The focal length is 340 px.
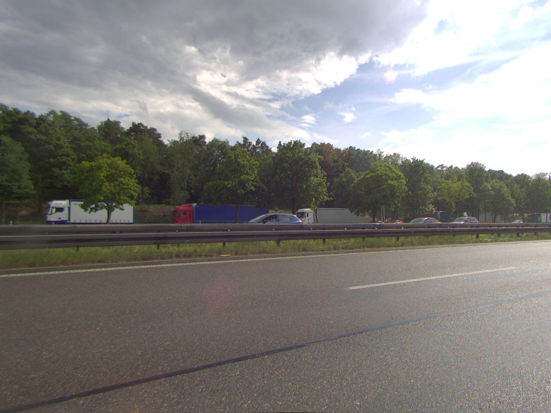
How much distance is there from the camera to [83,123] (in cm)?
7750

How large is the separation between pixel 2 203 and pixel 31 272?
47.4 m

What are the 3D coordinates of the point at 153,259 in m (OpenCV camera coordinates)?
(-3.30, 1.38, 9.38)

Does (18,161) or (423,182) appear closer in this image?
(18,161)

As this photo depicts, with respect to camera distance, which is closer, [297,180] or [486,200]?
[297,180]

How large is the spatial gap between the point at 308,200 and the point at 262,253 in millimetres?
37390

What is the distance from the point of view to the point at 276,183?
4401 cm

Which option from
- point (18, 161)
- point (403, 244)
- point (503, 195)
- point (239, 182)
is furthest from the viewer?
point (503, 195)

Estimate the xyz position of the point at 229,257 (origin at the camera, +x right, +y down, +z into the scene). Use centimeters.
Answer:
(-125, 136, 947)

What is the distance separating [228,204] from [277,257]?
4804cm

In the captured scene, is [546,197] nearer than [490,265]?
No

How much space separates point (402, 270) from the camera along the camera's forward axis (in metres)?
7.97

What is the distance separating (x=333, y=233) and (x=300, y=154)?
2954 cm

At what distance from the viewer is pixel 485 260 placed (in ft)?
31.7

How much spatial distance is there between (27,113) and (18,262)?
57.3 metres

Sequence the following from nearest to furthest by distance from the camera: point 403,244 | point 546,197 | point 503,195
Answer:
point 403,244, point 503,195, point 546,197

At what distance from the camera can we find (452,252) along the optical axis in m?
11.1

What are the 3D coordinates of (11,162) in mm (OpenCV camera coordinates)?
(-32304, -5164, 43519)

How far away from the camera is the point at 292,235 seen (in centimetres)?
1189

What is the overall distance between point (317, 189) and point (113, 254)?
37041 mm

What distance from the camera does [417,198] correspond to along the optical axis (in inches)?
2209

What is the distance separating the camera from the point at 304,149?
140 feet

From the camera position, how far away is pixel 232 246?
1062cm
